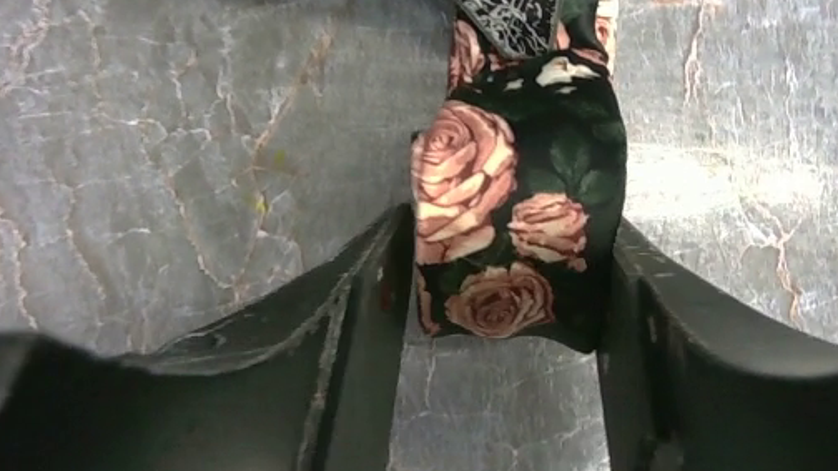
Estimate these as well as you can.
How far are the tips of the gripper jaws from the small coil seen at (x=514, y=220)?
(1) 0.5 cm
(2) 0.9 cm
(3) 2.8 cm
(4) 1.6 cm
3

